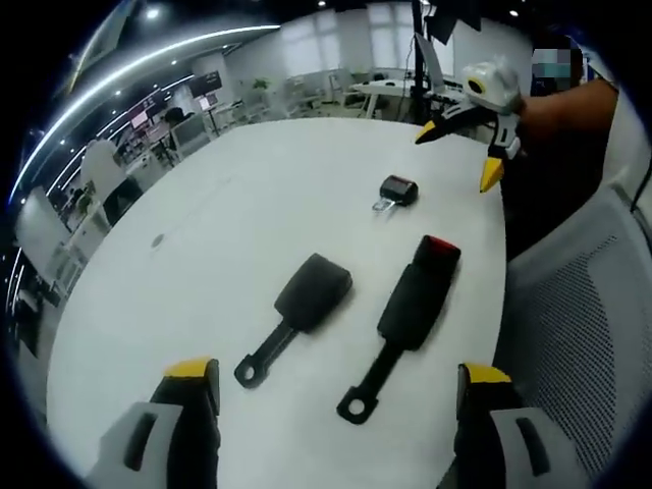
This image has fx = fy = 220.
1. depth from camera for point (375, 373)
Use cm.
17.5cm.
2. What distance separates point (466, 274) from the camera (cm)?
22.8cm.
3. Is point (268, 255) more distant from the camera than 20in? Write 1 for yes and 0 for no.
0
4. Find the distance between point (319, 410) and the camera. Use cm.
15.8cm.
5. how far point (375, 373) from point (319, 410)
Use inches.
2.4in.
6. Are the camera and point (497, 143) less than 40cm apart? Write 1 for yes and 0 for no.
1
